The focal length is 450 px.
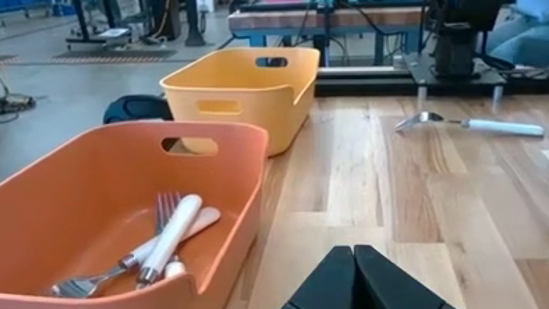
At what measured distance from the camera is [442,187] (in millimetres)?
399

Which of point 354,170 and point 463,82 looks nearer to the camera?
point 354,170

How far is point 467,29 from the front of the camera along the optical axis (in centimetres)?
62.0

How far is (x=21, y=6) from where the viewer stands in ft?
19.152

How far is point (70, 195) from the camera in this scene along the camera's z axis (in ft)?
1.091

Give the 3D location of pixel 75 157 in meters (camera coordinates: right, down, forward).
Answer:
(-0.143, 0.003, 0.341)

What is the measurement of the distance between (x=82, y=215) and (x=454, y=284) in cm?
26.7

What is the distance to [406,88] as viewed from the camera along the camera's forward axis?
65.9cm

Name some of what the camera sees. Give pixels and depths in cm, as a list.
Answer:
- white-handled fork (478, 125): 51.2 cm

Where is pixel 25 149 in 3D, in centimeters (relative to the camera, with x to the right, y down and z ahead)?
(-150.8, -2.2, 289.3)

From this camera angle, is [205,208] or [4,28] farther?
[4,28]

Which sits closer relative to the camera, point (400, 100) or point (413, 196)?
point (413, 196)

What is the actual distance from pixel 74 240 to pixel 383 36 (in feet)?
5.222

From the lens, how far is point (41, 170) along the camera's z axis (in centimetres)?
30.9

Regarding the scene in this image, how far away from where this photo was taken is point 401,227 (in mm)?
346

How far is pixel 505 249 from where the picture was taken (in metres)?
0.308

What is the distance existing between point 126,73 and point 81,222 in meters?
4.379

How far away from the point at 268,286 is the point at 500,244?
173 millimetres
